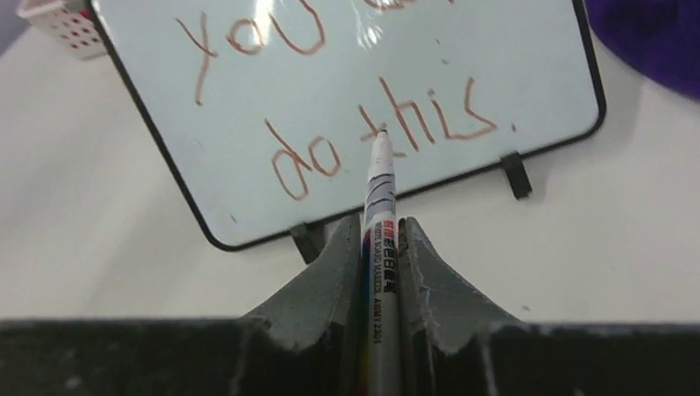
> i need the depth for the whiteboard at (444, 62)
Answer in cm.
About 32.4 cm.
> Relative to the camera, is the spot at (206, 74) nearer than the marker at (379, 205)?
No.
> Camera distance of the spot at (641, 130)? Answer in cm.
About 35.4 cm.
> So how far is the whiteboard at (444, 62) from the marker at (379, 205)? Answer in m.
About 0.193 m.
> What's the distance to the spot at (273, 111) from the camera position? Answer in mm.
About 351 mm.
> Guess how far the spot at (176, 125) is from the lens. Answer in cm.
About 36.3 cm.
